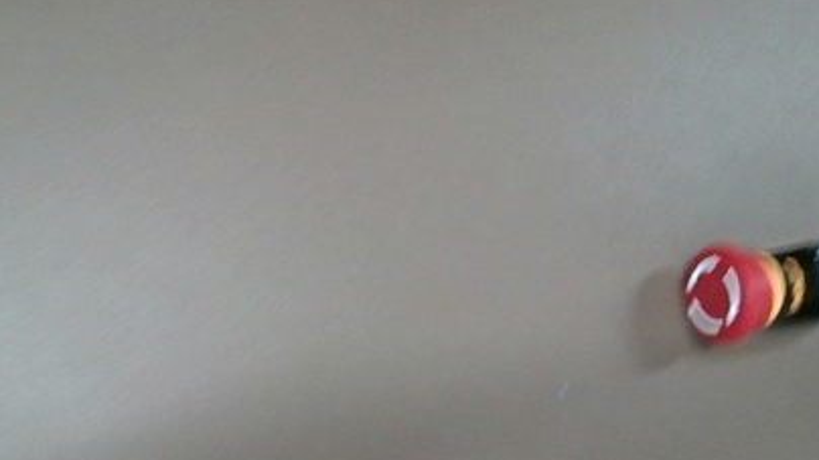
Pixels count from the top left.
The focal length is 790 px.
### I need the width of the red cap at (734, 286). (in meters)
Around 0.035m

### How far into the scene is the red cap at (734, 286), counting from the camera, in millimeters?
Around 292mm

